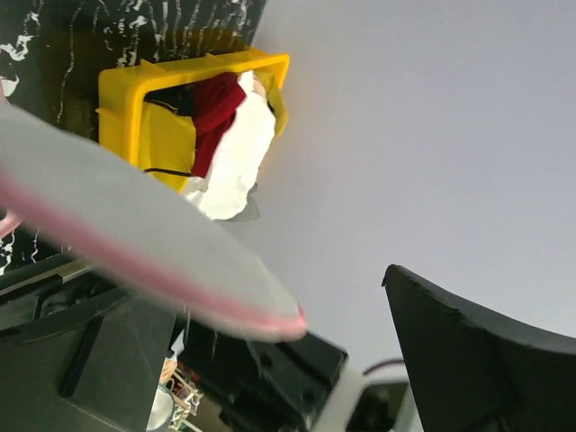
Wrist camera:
Centering the tool tip on the yellow basket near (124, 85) calls for a sideways translation of 16.0 cm to the left.
The approach-axis offset between the TCP and the yellow basket is 23.6 cm.
